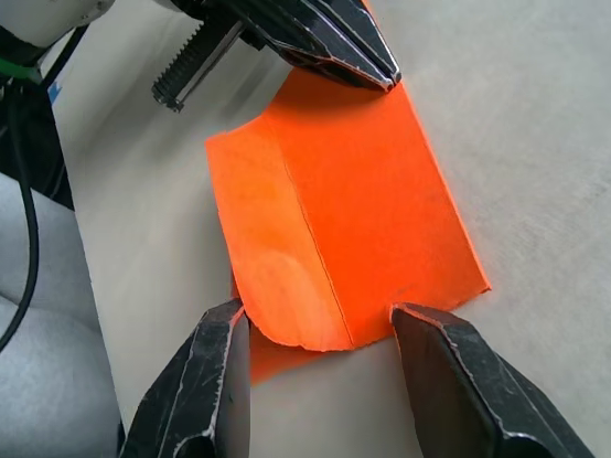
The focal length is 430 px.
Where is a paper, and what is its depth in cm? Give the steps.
Pixel: (342, 225)
Edge pixels: (229, 251), (435, 163)
Size in the image = sqrt((435 - 229)**2 + (251 - 163)**2) = 224 px
True size ~ 6.0 cm
Depth = focal length * true size / size in the image = 430 * 6.0 / 224 = 11.5 cm
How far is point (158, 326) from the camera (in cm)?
17.1
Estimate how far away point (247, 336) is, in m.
0.099
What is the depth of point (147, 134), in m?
0.230
